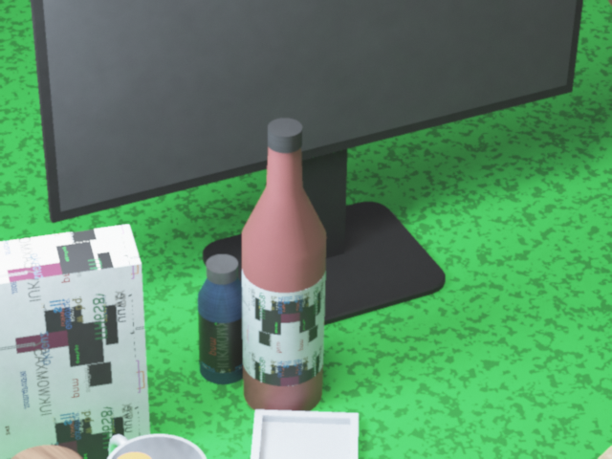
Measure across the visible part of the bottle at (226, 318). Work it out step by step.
Physical size ≈ 4.2 cm
Edges: (198, 320), (242, 318)
Size in the image = √((242 − 198)² + (320 − 318)²) = 44 px
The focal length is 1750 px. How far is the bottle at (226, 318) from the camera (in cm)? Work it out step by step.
Distance from the camera = focal length × physical size / size in the image = 1750 × 4.2 / 44 = 167.0 cm
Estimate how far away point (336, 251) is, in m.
1.837
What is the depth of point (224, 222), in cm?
190.4
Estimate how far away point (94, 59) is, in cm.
156.4
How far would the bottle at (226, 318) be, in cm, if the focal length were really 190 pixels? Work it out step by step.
Distance from the camera = focal length × physical size / size in the image = 190 × 4.2 / 44 = 18.1 cm
